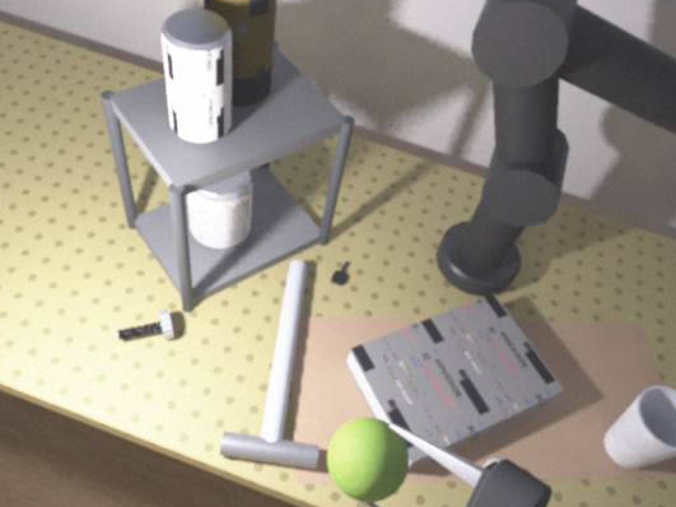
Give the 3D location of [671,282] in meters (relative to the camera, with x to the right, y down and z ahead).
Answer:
(0.510, 0.044, 0.950)

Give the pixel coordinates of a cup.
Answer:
(662, 421)

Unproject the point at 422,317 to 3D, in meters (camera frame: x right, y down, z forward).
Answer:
(0.116, 0.089, 0.843)

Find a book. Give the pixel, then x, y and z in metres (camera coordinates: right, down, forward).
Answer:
(453, 376), at (0.143, 0.152, 0.754)

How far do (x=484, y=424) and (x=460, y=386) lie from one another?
53mm

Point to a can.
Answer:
(197, 74)

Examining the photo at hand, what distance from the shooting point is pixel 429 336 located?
783 mm

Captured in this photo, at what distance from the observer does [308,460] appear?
67.6 centimetres

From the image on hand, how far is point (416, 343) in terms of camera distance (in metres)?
0.775

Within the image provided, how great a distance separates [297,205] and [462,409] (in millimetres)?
379

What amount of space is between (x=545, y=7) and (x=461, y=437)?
46.1 centimetres

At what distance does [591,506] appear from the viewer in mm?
719

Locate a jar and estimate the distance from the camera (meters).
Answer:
(222,212), 0.775 meters

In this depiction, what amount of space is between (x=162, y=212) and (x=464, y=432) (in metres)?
0.505

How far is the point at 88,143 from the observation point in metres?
0.947

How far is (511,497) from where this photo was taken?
43.1 cm

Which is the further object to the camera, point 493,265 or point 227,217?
point 493,265

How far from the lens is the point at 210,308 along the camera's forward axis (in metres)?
0.801

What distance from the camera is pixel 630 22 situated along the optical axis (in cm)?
85.1
